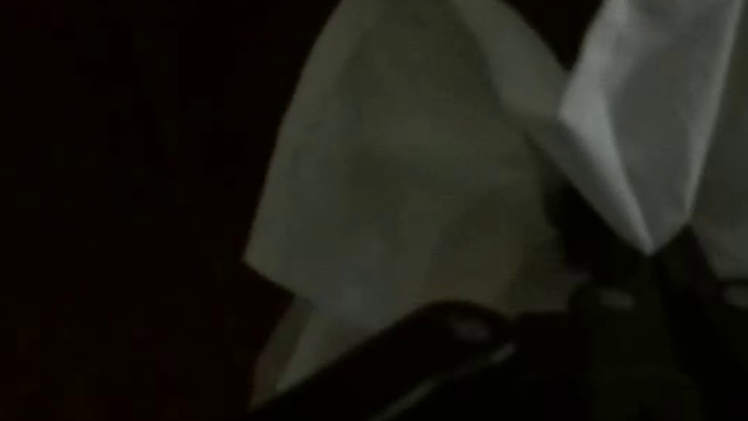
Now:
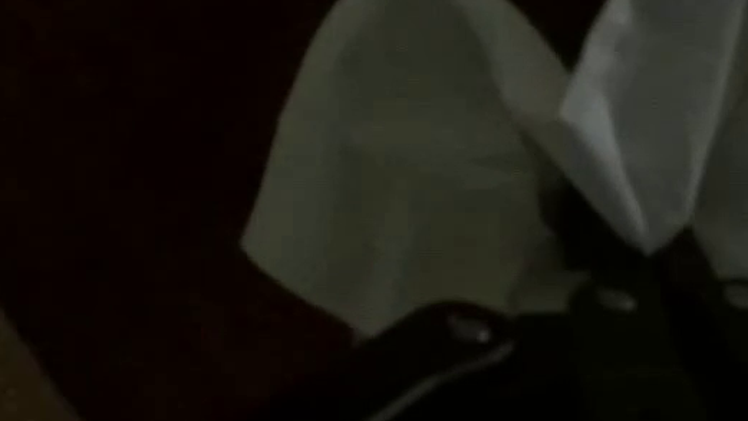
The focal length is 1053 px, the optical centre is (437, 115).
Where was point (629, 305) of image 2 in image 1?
on the gripper
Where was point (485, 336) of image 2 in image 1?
on the gripper
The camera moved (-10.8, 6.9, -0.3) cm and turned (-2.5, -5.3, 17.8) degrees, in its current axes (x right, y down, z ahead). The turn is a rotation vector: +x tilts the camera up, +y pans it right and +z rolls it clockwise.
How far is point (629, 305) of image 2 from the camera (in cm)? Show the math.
Match in image 1: it moves with the camera, so can't triangulate
Depth ≈ 12.7 cm
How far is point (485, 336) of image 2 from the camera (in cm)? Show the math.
Match in image 1: it moves with the camera, so can't triangulate
Depth ≈ 11.9 cm
